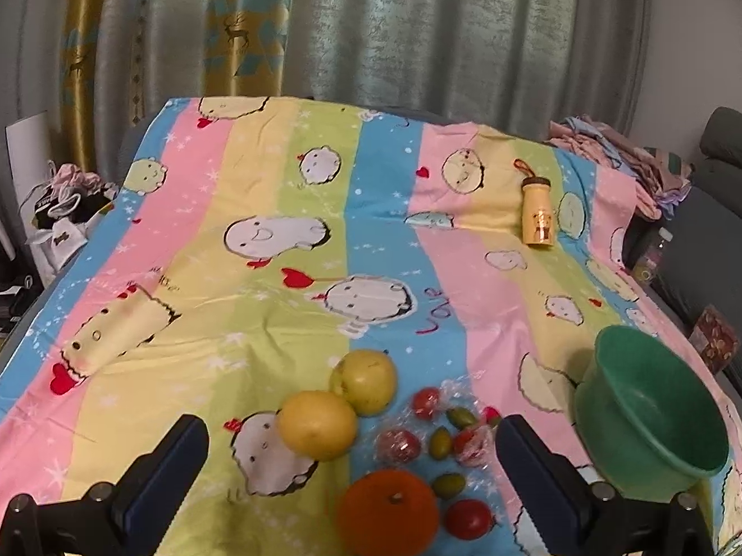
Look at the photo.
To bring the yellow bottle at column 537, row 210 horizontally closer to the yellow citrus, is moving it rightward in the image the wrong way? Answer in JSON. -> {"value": "yes"}
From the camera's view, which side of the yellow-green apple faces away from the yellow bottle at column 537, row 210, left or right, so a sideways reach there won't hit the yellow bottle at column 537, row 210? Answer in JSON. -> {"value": "left"}
